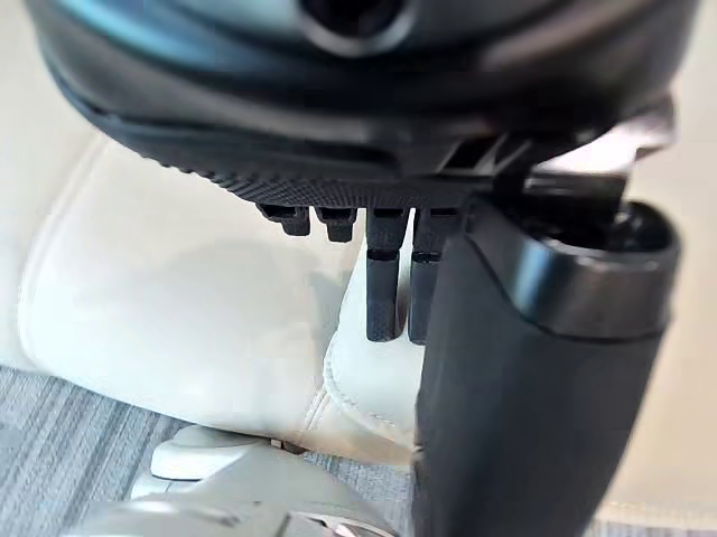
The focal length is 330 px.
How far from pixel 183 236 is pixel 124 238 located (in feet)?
0.114

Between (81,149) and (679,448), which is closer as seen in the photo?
(679,448)

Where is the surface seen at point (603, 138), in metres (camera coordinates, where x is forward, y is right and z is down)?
(0.047, 0.033, -0.021)

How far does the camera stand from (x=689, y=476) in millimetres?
132

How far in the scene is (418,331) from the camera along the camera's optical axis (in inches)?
6.23

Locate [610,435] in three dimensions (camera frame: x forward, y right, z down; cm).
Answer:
(5.0, 3.5, 2.2)

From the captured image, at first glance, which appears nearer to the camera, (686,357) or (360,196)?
(360,196)

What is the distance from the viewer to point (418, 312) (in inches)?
5.86

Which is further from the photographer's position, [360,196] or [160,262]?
[160,262]

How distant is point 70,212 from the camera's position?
8.38 inches

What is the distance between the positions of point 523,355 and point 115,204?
0.866 feet

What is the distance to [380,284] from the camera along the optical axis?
0.144 metres

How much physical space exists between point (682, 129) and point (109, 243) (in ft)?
1.132

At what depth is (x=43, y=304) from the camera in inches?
8.34

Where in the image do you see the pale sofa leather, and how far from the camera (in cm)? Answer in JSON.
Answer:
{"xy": [168, 302], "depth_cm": 21.3}

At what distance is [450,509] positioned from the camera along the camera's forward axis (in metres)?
0.063

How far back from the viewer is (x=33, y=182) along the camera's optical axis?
0.693 feet

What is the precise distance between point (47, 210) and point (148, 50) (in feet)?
0.817
